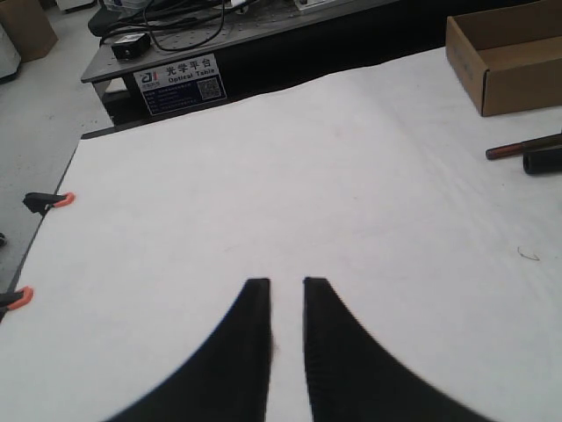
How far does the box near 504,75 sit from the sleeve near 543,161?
roughly 10 cm

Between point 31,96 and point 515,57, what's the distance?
They're about 265 cm apart.

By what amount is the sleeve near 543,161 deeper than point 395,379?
Something like 27 cm.

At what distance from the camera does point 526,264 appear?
Depth: 29 cm.

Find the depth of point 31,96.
I'd estimate 250 cm.

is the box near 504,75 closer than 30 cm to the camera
Nope.

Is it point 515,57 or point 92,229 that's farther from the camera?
It's point 515,57.

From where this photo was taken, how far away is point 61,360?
It's 31 cm away.

